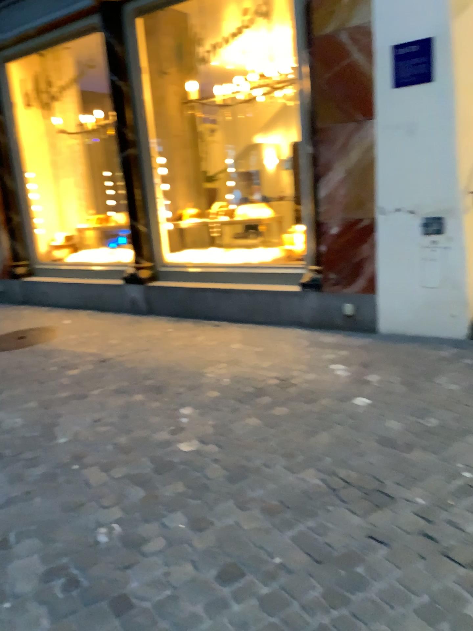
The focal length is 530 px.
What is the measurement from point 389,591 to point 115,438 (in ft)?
5.41

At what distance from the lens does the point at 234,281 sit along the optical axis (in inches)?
192

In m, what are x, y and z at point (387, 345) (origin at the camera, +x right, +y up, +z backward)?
(1.10, -0.27, -3.87)

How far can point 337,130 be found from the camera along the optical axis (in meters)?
3.95

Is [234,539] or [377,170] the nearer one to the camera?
[234,539]

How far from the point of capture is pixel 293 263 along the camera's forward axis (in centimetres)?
468

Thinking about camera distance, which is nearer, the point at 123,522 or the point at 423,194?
the point at 123,522

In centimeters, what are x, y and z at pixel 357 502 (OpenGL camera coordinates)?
(48, -76, -207)

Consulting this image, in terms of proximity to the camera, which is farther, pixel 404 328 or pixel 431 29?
pixel 404 328

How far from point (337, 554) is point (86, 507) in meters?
1.07

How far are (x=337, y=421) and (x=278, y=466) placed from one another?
51cm

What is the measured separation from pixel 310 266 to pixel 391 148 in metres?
1.11

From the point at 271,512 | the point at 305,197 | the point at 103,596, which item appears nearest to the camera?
the point at 103,596

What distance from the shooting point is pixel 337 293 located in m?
4.26

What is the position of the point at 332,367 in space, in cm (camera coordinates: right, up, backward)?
(64, -39, -352)

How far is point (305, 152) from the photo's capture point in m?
4.16

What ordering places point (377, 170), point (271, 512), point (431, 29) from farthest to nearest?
point (377, 170) > point (431, 29) > point (271, 512)

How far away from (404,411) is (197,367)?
152 cm

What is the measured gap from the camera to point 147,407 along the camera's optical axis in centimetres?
320

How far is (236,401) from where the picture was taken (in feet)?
10.3

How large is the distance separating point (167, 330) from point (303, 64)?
2.46m

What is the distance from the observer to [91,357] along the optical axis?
4.23 meters

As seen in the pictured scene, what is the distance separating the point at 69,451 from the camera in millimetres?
2750
